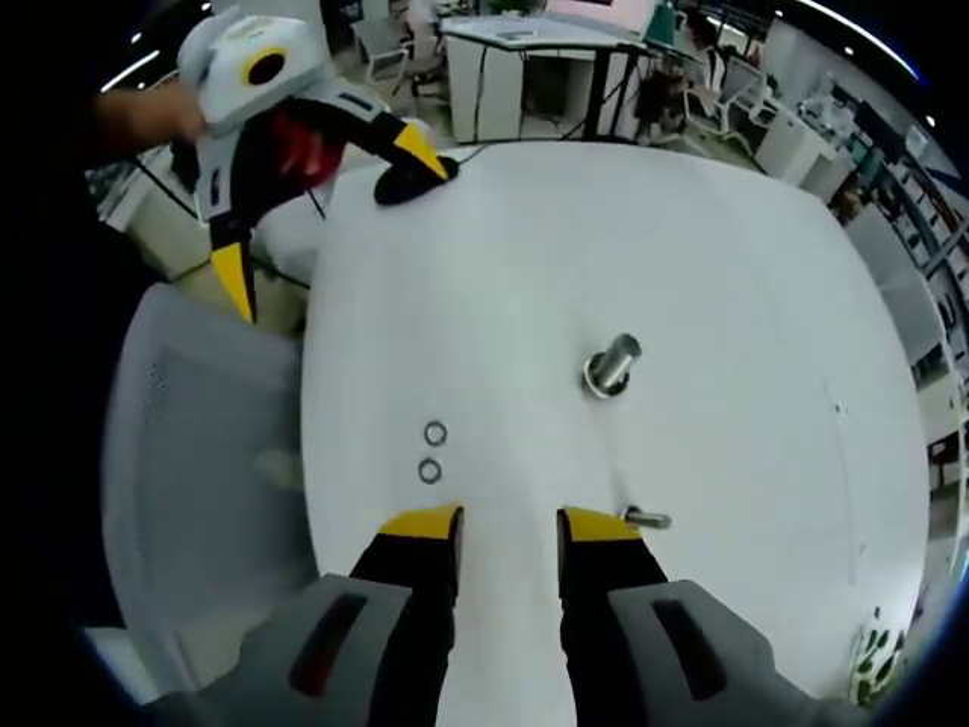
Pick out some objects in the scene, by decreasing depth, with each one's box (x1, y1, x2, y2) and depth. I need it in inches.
1. black computer mouse: [374, 156, 460, 206]; 12.2 in
2. white desk: [301, 142, 928, 727]; 10.2 in
3. small metal ring: [424, 420, 448, 447]; 9.1 in
4. small metal ring: [418, 457, 442, 485]; 8.7 in
5. metal bolt: [583, 333, 642, 398]; 8.3 in
6. metal bolt: [619, 506, 672, 530]; 7.7 in

